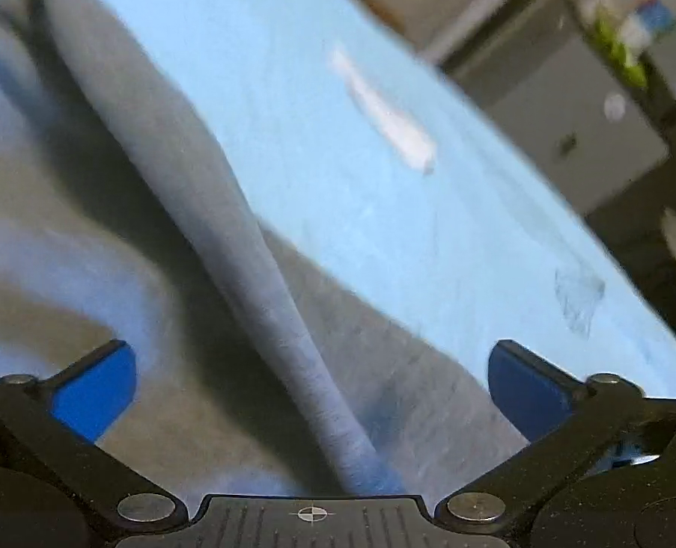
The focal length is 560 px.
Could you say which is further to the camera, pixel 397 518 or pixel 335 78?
pixel 335 78

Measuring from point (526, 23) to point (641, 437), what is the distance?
1.358 meters

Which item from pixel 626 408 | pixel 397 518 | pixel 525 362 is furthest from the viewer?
pixel 525 362

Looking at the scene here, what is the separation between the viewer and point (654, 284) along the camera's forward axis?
4.579 ft

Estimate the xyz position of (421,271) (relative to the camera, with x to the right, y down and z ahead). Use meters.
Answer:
(0.038, -0.001, 0.258)

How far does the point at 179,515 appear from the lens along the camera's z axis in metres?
0.064

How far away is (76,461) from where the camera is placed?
0.071 m

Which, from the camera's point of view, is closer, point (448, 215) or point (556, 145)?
point (448, 215)

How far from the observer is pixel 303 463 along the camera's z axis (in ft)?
0.561

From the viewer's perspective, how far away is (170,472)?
0.144m

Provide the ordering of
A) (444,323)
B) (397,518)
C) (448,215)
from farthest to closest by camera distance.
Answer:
(448,215) → (444,323) → (397,518)

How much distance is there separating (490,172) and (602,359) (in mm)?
148

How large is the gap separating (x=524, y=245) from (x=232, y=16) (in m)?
0.218

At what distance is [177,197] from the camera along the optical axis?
15.8cm

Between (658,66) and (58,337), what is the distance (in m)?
1.501

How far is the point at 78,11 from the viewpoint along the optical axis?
0.516 ft

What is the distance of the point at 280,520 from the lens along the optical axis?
6.4 centimetres

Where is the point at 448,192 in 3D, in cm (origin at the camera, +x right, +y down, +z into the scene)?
(6.1, -4.4, 30.4)

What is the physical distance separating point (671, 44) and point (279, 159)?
1.420 m

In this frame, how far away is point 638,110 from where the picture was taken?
111.8 centimetres

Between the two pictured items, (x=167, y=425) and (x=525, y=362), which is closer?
(x=525, y=362)

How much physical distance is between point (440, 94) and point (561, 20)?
3.267 ft

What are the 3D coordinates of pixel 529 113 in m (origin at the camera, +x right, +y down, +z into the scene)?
(0.447, -0.362, 1.205)
